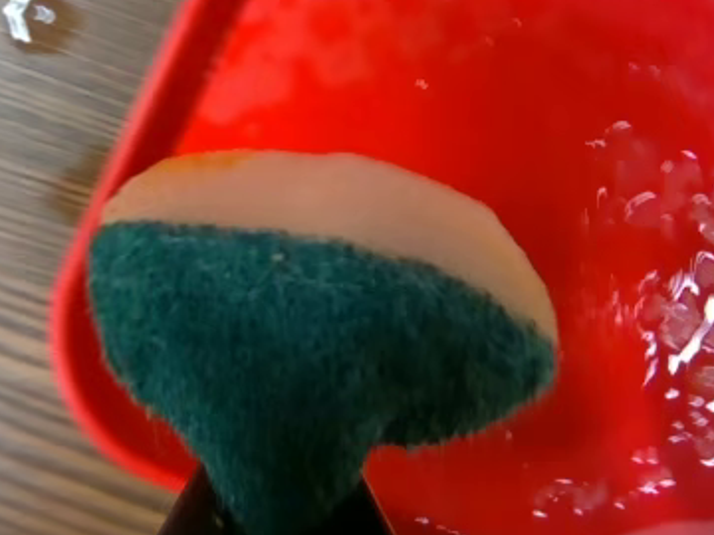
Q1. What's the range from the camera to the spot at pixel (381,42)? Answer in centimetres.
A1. ~19 cm

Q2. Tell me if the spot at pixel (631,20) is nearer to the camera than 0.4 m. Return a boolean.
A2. true

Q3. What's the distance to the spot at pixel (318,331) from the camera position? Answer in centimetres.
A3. ~7 cm

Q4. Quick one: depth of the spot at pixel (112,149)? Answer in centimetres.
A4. ~18 cm

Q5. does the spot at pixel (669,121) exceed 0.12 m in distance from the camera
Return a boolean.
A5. true

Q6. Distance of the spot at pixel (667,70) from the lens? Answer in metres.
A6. ~0.21 m

